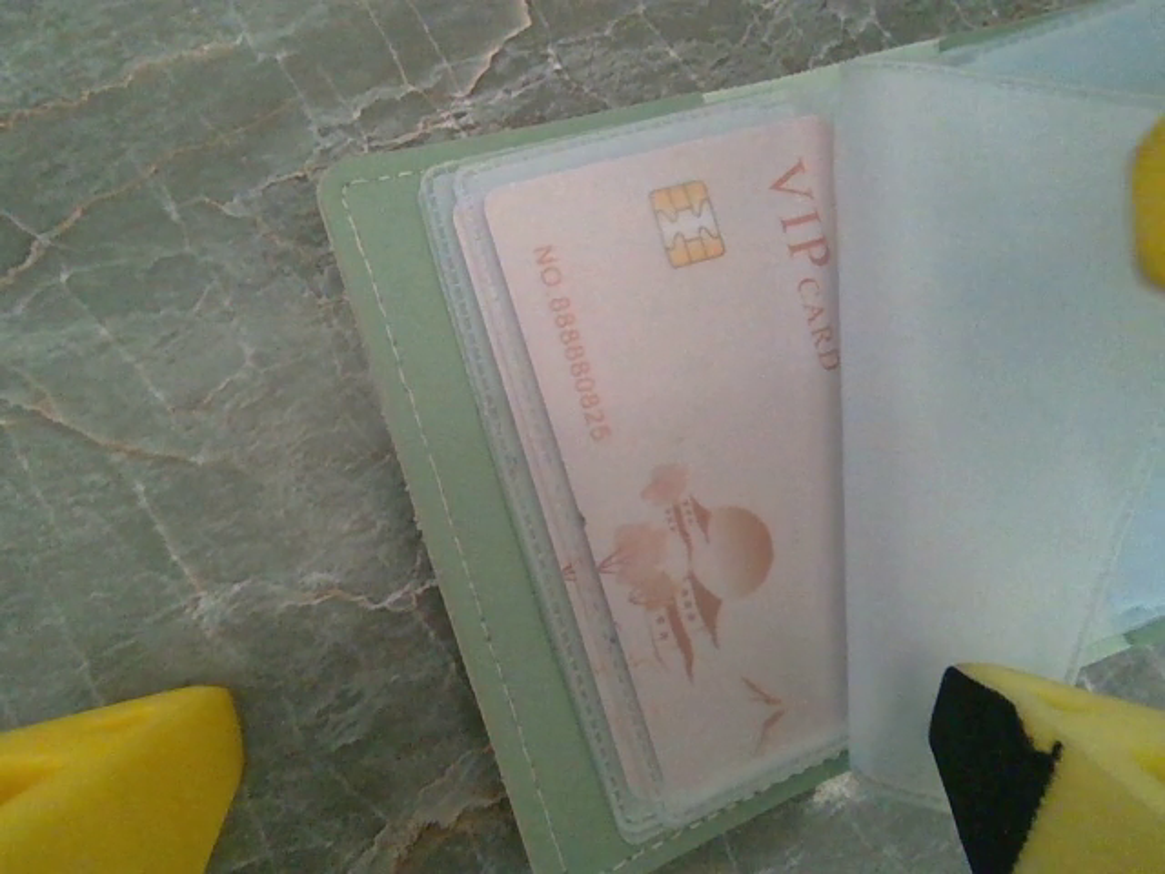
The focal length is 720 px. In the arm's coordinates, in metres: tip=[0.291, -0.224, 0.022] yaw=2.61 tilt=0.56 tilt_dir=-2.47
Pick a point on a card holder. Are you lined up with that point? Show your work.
Card holder: at (661, 787)
Where the gripper would land: (573, 691)
Error right in the image: about 0.012 m
Error up in the image: about -0.015 m
Image right, in the arm's axes = (cos(yaw), sin(yaw)) = (cos(2.61), sin(2.61)) = (-0.862, 0.507)
Image up, in the arm's axes = (-sin(yaw), cos(yaw)) = (-0.507, -0.862)
Move = error right * image right + error up * image up = 0.012 * (-0.862, 0.507) + (-0.015) * (-0.507, -0.862) = (-0.003, 0.019) m
New position = tip + move = (0.291, -0.224) + (-0.003, 0.019) = (0.288, -0.205) m
Distance to move = sqrt((-0.003)^2 + 0.019^2) = 0.019 m
Lined up (within 0.02 m)? 0.019 < 0.02, so yes
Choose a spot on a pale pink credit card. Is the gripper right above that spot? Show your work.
Pale pink credit card: at (668, 272)
Where the gripper would land: (573, 691)
Error right in the image: about 0.013 m
Error up in the image: about 0.057 m
Image right, in the arm's axes = (cos(yaw), sin(yaw)) = (cos(2.61), sin(2.61)) = (-0.862, 0.507)
Image up, in the arm's axes = (-sin(yaw), cos(yaw)) = (-0.507, -0.862)
Move = error right * image right + error up * image up = 0.013 * (-0.862, 0.507) + 0.057 * (-0.507, -0.862) = (-0.040, -0.043) m
New position = tip + move = (0.291, -0.224) + (-0.040, -0.043) = (0.251, -0.267) m
Distance to move = sqrt((-0.040)^2 + (-0.043)^2) = 0.059 m
Lined up (within 0.02 m)? 0.059 >= 0.02, so no
